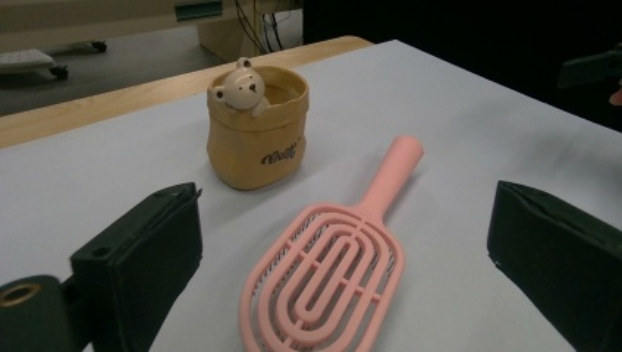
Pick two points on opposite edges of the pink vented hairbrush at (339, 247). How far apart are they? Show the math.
Physical size: about 7.0 cm
Edge pixels: (289, 227), (400, 272)
Size in the image = sqrt((400 - 289)^2 + (272 - 227)^2) = 120 px
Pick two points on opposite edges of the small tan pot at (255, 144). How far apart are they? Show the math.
Physical size: about 7.3 cm
Edge pixels: (210, 127), (304, 127)
Size in the image = 304 - 210 = 94 px
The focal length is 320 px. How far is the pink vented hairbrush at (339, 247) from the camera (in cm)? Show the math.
Depth = focal length * physical size / size in the image = 320 * 7.0 / 120 = 18.7 cm
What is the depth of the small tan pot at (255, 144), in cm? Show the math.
Depth = focal length * physical size / size in the image = 320 * 7.3 / 94 = 24.9 cm
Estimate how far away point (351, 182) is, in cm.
28.8
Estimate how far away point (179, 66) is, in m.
1.742
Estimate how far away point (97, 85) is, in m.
1.509
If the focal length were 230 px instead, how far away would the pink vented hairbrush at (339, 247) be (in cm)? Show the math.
Depth = focal length * physical size / size in the image = 230 * 7.0 / 120 = 13.4 cm
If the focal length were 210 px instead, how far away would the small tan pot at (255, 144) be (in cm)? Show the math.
Depth = focal length * physical size / size in the image = 210 * 7.3 / 94 = 16.3 cm
